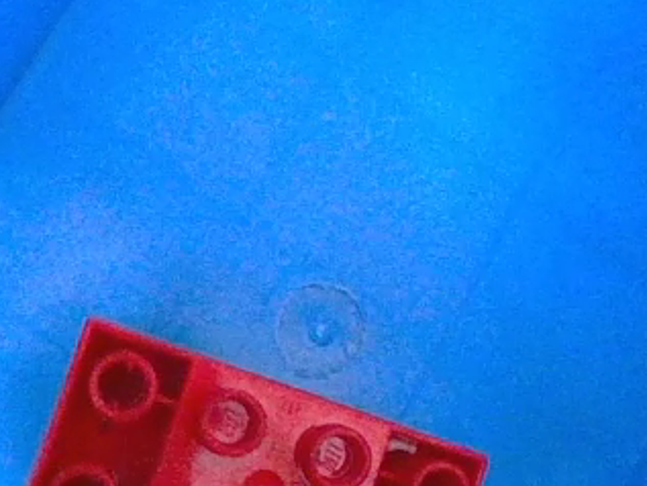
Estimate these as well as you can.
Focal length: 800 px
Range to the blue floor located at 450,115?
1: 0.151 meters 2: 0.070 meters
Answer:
1: 0.151 meters
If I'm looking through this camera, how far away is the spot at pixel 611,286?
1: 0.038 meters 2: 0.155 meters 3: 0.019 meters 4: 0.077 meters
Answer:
2: 0.155 meters
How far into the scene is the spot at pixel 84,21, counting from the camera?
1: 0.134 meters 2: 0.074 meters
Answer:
1: 0.134 meters
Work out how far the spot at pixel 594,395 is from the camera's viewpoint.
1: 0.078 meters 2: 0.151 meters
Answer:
2: 0.151 meters
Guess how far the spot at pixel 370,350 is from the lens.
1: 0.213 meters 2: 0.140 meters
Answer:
2: 0.140 meters
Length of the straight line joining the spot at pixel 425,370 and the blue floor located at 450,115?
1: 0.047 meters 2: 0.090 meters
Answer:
1: 0.047 meters
